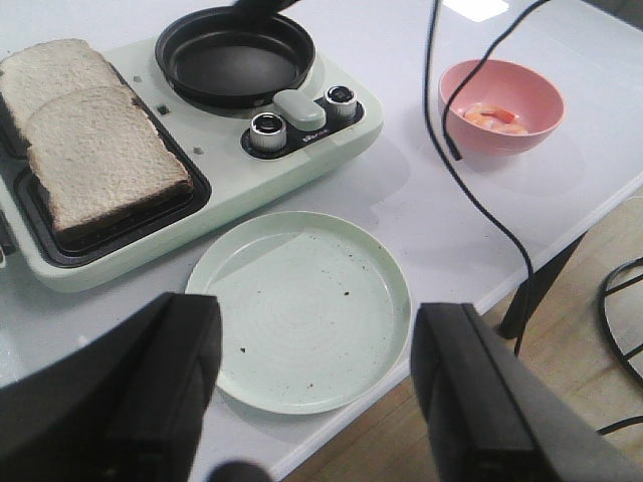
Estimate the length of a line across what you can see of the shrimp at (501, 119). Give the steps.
True size ≈ 6.5 cm
Edge pixels: (466, 111), (523, 125)
Size in pixels = √((523 - 466)² + (125 - 111)²) = 59 px
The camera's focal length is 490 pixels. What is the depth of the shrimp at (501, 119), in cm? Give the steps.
Depth = focal length · true size / size in pixels = 490 · 6.5 / 59 = 54.0 cm
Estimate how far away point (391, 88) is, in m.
0.626
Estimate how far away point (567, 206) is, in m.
0.517
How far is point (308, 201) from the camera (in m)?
0.500
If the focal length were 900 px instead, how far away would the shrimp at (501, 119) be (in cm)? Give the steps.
Depth = focal length · true size / size in pixels = 900 · 6.5 / 59 = 99.2 cm
